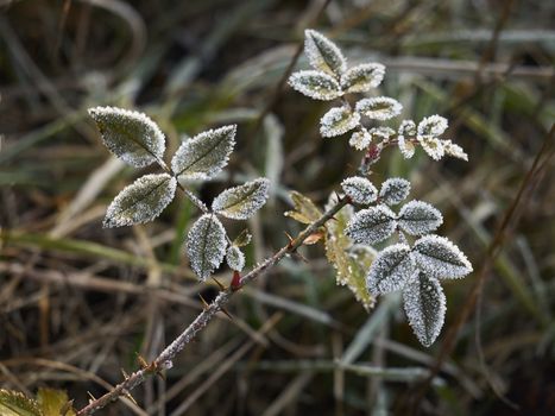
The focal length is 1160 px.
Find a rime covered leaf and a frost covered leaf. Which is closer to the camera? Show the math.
Rime covered leaf: at (348, 257), depth ≈ 35.9 cm
Frost covered leaf: at (424, 307), depth ≈ 31.3 cm
Depths: 31.3 < 35.9
Closer to the camera: frost covered leaf
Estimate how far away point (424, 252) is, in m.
0.317
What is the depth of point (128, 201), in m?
0.320
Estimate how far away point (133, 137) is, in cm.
32.5
